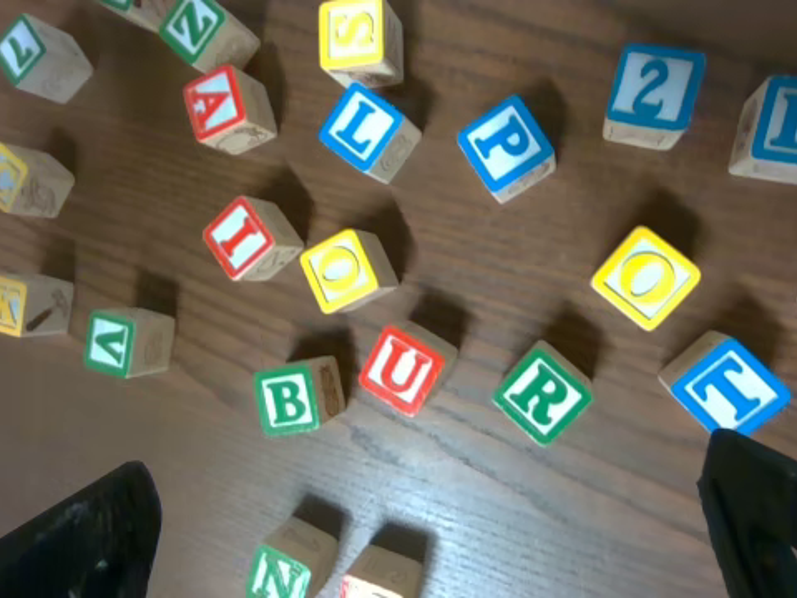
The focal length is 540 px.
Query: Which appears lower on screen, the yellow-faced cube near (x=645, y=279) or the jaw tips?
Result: The jaw tips
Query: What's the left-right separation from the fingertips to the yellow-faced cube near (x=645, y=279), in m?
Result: Right: 0.09m
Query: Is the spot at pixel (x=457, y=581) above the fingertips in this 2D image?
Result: No
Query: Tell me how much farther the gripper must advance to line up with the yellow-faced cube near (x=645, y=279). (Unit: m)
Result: Roughly 0.12m
